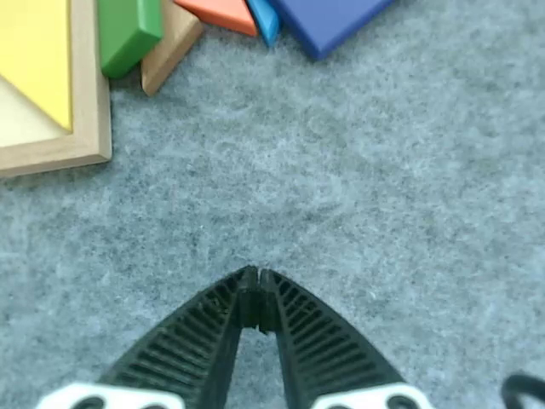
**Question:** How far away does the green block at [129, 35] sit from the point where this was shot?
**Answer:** 13.7 cm.

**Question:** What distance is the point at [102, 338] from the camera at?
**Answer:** 14.2 cm.

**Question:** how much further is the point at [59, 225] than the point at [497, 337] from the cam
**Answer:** 2.3 cm.

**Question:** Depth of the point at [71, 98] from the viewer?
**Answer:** 14.8 cm.

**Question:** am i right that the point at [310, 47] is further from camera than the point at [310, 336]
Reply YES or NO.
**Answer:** YES.

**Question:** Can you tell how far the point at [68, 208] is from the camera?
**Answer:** 15.2 cm.

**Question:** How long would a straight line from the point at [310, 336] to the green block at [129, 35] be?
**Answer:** 11.9 cm.

